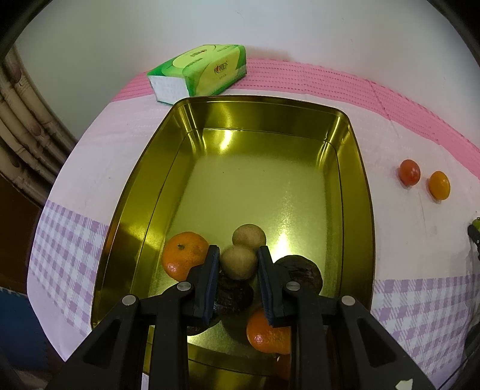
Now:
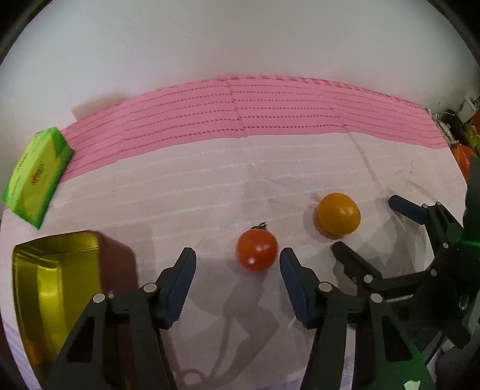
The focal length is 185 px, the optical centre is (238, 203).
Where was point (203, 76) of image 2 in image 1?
[353, 71]
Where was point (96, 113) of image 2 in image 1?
[260, 59]
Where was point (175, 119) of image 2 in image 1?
[343, 90]
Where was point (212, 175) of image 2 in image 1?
[377, 130]
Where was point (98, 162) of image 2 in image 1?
[282, 88]
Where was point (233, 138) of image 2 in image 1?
[383, 117]
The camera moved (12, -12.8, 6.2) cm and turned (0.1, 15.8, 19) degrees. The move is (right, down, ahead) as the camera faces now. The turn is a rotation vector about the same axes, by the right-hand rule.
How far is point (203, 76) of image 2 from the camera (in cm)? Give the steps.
In image 1: (353, 71)
Lens distortion: too large to triangulate
Depth ~ 24.8 cm
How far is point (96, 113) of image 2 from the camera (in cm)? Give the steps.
In image 1: (260, 59)
Lens distortion: too large to triangulate
Depth ~ 23.0 cm
